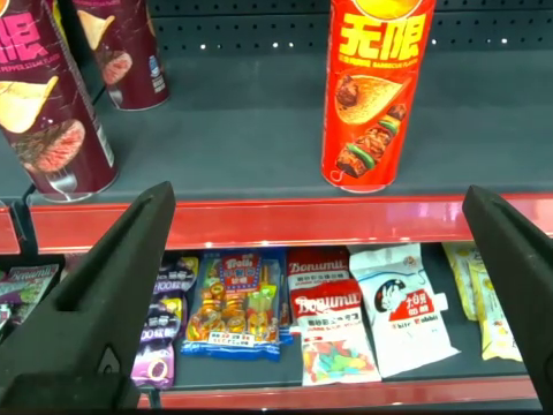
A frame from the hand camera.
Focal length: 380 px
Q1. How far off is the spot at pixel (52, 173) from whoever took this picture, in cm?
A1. 29.2 centimeters or so.

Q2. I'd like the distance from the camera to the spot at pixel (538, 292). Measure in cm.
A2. It's 8.3 centimeters away.

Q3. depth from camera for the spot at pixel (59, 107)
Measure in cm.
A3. It's roughly 26.7 centimeters from the lens.

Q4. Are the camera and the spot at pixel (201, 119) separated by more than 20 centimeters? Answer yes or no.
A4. Yes

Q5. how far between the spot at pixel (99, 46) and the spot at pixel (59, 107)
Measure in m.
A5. About 0.140 meters.

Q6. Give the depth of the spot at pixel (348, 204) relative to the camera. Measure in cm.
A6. It's about 29.5 centimeters away.

